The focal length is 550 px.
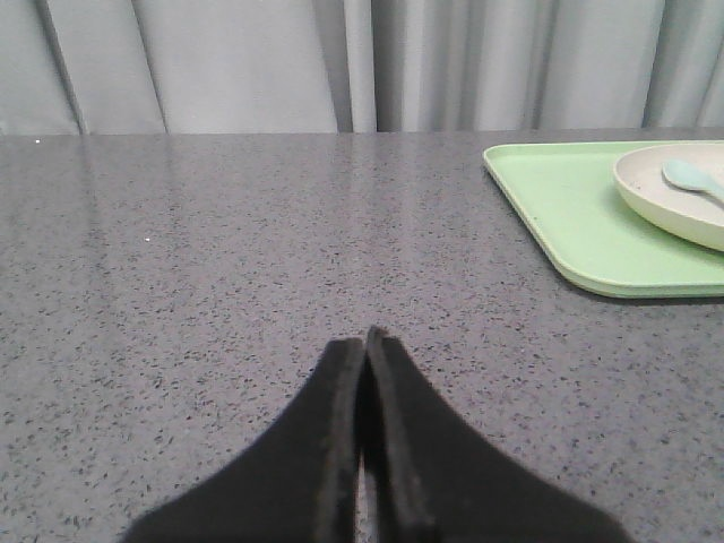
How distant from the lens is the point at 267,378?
25.4cm

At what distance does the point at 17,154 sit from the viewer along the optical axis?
22.45 inches

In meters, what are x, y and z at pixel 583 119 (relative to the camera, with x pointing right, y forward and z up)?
(0.253, 0.641, 0.146)

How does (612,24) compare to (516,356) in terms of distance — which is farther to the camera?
(612,24)

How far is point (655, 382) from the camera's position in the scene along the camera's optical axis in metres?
0.248

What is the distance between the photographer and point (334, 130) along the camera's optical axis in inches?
24.81

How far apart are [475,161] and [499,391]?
331mm

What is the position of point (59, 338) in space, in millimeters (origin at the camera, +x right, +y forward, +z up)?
(-155, 285, -47)

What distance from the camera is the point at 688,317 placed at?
0.295 metres

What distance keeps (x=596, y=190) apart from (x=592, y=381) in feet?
0.817

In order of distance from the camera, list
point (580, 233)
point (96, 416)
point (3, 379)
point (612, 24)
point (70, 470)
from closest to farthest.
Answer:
point (70, 470) → point (96, 416) → point (3, 379) → point (580, 233) → point (612, 24)

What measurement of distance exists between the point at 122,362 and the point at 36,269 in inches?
5.09

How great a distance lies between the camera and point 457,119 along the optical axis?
648 mm

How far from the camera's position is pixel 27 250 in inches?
14.78

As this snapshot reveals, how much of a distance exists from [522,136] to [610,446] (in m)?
0.454

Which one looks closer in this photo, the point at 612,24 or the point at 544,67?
the point at 612,24

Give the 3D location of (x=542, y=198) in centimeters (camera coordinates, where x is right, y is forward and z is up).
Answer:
(14.3, 44.3, 3.8)

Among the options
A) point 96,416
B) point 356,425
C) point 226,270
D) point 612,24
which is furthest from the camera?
point 612,24

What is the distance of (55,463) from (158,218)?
0.235 metres

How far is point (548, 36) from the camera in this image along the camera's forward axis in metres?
0.612

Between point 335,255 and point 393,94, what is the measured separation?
0.320m

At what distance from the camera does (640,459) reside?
0.210 metres

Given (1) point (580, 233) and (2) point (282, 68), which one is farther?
(2) point (282, 68)
